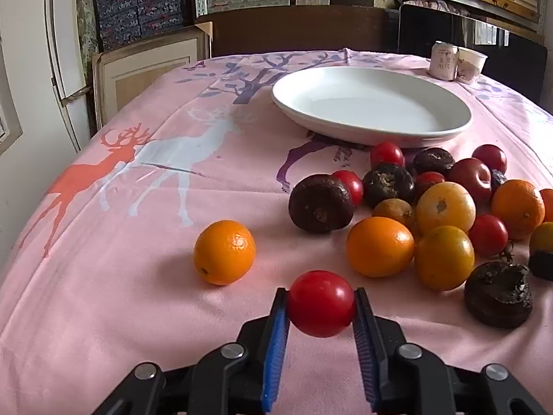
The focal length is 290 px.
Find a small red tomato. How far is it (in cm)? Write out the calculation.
Pixel: (322, 302)
Endpoints: (286, 304), (354, 304)
Size in pixels = 354 - 286 = 68 px
Real size ≈ 2.5 cm
Depth = focal length · real size / size in pixels = 290 · 2.5 / 68 = 10.7 cm
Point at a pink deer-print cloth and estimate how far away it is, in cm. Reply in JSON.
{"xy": [114, 255], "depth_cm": 16.5}
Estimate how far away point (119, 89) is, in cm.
102.6
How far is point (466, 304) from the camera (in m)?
0.146
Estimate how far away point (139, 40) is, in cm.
98.6
